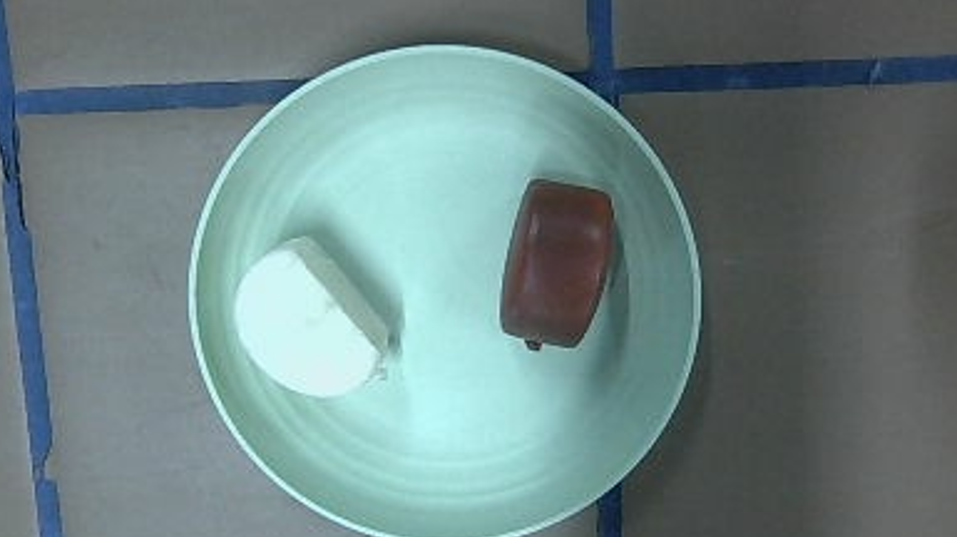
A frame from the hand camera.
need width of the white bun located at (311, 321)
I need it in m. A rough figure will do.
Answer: Roughly 0.06 metres.
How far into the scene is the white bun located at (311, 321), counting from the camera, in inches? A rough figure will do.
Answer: Roughly 17 inches.
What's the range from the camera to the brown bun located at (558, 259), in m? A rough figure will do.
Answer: Roughly 0.43 metres.
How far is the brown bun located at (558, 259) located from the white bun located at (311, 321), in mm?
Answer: Roughly 96 millimetres.
